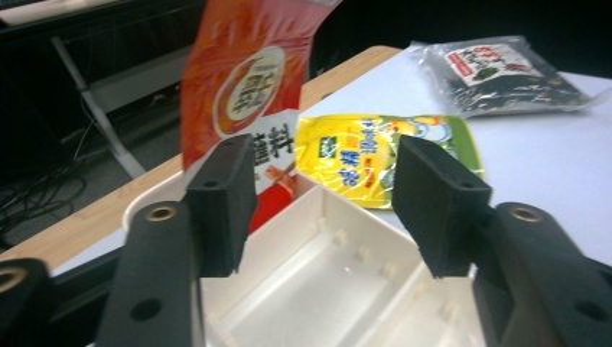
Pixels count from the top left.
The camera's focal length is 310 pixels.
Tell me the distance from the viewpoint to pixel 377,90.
~50.9 cm

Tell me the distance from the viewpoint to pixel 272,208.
~26.2 cm

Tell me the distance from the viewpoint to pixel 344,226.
~27.0 cm

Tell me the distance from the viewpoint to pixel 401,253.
~23.1 cm

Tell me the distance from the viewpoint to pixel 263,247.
~24.1 cm

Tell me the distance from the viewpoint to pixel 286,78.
~23.9 cm

